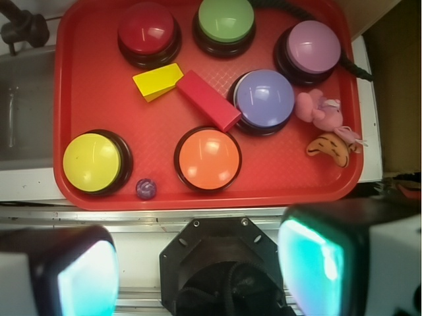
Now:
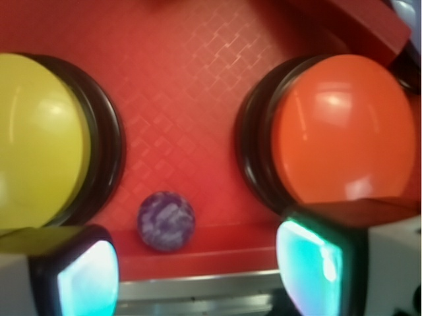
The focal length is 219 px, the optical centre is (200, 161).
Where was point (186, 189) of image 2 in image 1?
[155, 178]
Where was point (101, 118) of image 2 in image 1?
[123, 151]
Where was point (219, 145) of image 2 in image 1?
[169, 160]
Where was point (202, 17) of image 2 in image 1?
[162, 108]
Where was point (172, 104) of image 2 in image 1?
[150, 144]
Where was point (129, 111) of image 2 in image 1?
[133, 147]
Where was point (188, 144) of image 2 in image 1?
[156, 159]
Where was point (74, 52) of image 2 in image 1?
[112, 123]
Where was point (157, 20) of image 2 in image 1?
[144, 110]
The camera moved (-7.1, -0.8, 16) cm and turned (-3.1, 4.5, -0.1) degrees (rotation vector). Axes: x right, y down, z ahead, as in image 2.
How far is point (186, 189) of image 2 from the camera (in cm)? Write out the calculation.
Match in image 1: (155, 178)
Lens distortion: small
Without the rotation = (155, 178) rotated by (3.1, -4.5, 0.1) degrees = (137, 166)
Shift in x = 137 - 186 = -49 px
Pixels from centre = 137 - 200 = -63 px
Depth = (focal length × move right - pixels from centre × move ahead) / shift = (219 × (-7.1) - (-63) × 16) / (-49) = (-1554.9 - (-1008)) / (-49) = -546.9 / (-49) = 11.2 cm
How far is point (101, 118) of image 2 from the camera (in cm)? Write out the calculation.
Match in image 1: (123, 151)
Lens distortion: small
Without the rotation = (123, 151) rotated by (3.1, -4.5, 0.1) degrees = (103, 138)
Shift in y = 138 - 118 = 20 px
Pixels from centre = 138 - 161 = -23 px
Depth = (focal length × move down - pixels from centre × move ahead) / shift = (219 × (-0.8) - (-23) × 16) / 20 = (-175.2 - (-368)) / 20 = 192.8 / 20 = 9.6 cm
